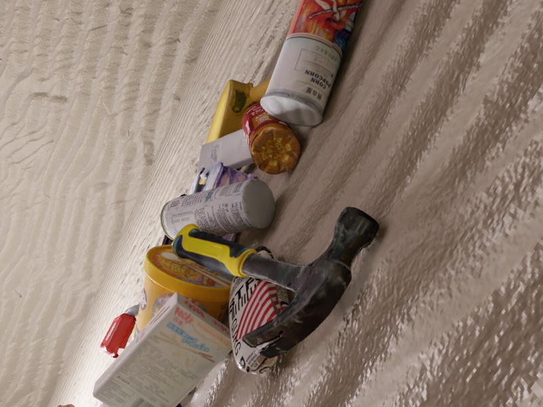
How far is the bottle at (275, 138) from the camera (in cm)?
77.9
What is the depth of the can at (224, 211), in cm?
74.9
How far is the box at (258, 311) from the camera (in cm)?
58.5
